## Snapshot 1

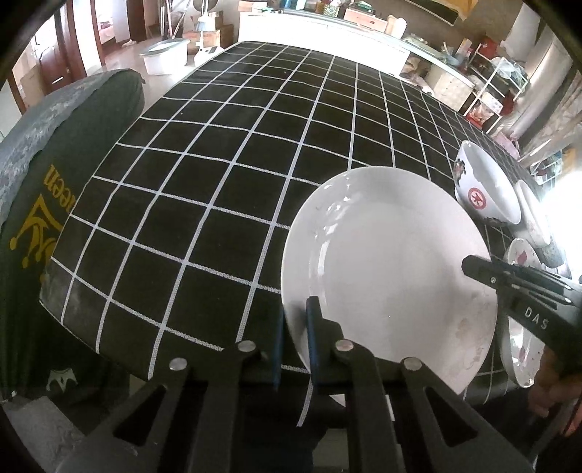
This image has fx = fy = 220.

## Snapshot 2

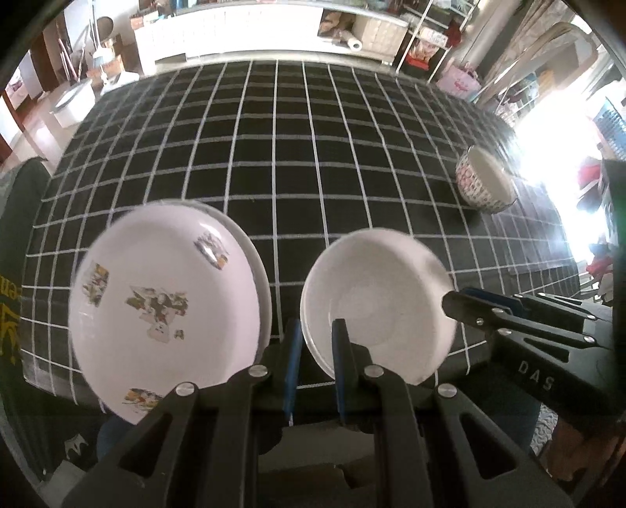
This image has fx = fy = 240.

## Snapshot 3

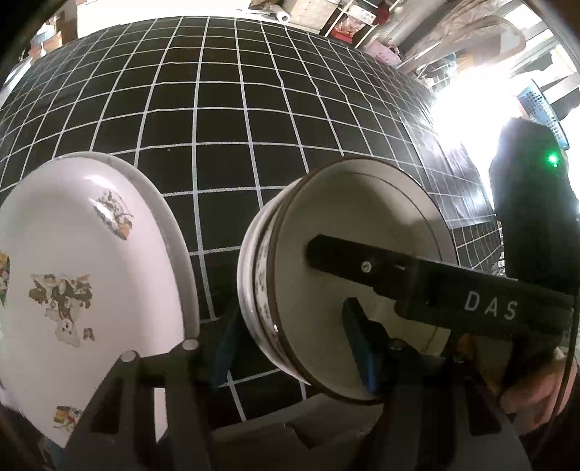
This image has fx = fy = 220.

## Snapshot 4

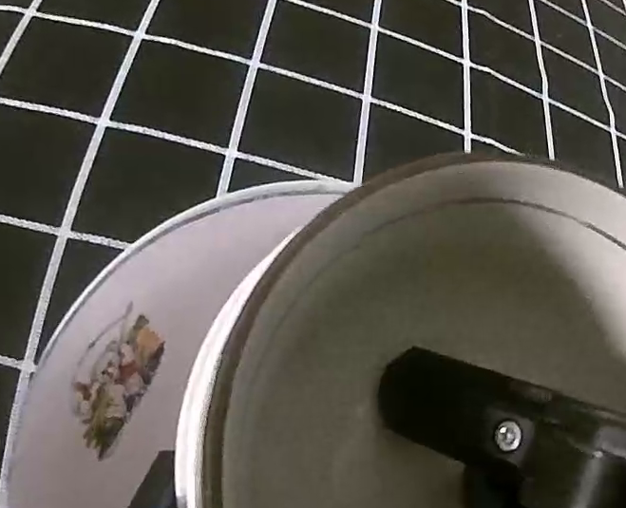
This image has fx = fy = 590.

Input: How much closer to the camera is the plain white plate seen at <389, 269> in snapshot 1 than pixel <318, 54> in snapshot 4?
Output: 8.8 centimeters
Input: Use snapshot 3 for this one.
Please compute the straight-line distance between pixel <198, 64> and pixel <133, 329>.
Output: 25.5 centimeters
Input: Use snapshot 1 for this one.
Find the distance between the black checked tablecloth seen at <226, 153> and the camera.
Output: 18.4 centimeters
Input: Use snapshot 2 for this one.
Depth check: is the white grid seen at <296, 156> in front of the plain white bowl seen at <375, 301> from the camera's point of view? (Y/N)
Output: N
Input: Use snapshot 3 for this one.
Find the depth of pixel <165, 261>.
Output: 9.7 centimeters
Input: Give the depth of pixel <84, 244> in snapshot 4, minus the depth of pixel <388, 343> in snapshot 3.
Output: 9.8 centimeters
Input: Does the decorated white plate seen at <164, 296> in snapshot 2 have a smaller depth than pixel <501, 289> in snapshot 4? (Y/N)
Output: N
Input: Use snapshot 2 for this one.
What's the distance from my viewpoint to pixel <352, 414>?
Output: 6.4 centimeters
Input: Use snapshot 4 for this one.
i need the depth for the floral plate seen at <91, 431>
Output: 11.6 centimeters
